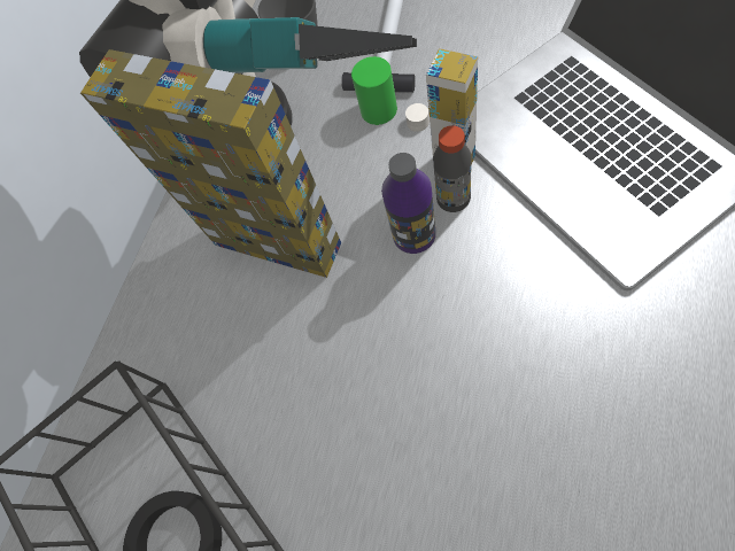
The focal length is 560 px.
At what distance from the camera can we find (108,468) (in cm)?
70.2

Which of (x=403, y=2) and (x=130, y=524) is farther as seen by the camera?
(x=403, y=2)

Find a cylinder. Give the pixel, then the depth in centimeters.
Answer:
[374, 90], 78.3 centimeters

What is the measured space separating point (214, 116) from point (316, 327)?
1.079 ft

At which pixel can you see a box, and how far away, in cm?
(453, 95), 64.5 cm

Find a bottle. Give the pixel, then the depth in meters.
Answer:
(453, 170), 0.682 meters

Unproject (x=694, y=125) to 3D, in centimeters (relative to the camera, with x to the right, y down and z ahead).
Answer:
(43.6, -20.0, 75.3)

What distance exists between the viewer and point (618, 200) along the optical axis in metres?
0.73

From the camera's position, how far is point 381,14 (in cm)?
94.3

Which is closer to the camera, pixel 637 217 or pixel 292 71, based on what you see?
pixel 637 217

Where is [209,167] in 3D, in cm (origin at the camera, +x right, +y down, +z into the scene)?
(-16.0, -11.0, 57.0)

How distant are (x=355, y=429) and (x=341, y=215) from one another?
29.7cm

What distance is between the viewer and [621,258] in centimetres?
69.5

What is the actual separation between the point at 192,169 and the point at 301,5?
45.6cm

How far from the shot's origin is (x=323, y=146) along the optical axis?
2.792ft

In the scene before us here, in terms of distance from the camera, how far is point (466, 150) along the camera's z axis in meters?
0.68

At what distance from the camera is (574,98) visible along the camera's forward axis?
0.80m

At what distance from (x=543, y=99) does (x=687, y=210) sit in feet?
0.81

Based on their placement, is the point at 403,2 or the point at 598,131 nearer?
the point at 598,131

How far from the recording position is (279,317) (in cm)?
74.9
